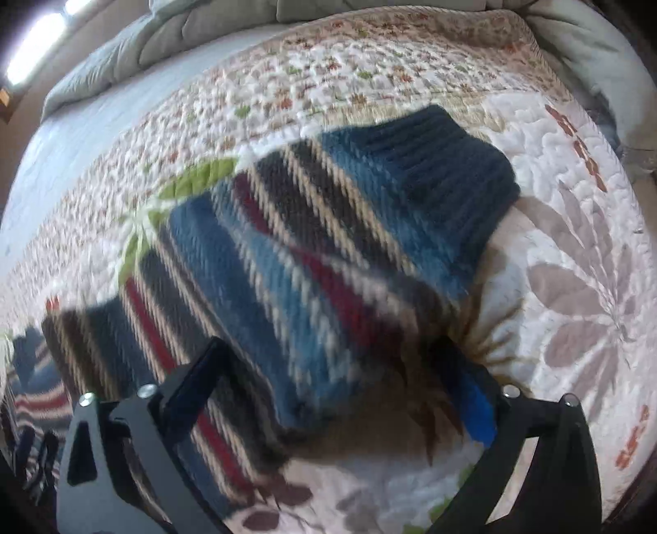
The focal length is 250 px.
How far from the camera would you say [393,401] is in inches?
3.61

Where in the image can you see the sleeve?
(287,263)

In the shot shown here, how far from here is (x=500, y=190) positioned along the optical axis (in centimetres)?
10.5

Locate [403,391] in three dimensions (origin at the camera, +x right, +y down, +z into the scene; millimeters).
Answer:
(30, 51, 93)

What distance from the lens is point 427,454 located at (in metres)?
0.080

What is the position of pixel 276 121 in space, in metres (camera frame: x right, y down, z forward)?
(-0.034, -0.094, 0.137)

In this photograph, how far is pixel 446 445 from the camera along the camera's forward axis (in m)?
0.081

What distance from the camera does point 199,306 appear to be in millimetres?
103

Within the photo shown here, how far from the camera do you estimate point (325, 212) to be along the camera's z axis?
10.7 centimetres

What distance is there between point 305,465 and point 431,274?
0.098 meters

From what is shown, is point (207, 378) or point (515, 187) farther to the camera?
point (515, 187)

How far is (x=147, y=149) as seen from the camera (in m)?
0.150

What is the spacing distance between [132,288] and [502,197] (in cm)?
21.1

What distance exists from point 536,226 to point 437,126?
7.9 centimetres

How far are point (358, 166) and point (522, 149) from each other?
4.28 inches

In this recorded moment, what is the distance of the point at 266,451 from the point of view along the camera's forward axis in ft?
0.280

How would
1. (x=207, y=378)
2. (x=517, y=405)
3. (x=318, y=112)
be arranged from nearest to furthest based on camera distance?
(x=517, y=405) → (x=207, y=378) → (x=318, y=112)

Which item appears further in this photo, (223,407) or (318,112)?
(318,112)
